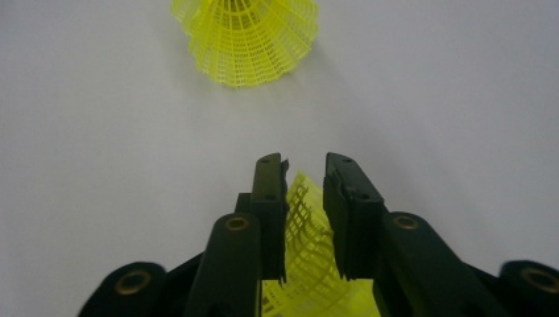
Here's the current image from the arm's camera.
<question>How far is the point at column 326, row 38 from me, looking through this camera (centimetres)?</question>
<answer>Maybe 18.4 cm.</answer>
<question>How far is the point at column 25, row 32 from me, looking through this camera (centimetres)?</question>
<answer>Maybe 17.7 cm.</answer>
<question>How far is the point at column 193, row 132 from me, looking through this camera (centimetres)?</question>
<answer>Maybe 16.0 cm.</answer>
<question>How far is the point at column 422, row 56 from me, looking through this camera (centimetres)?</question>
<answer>Maybe 18.3 cm.</answer>
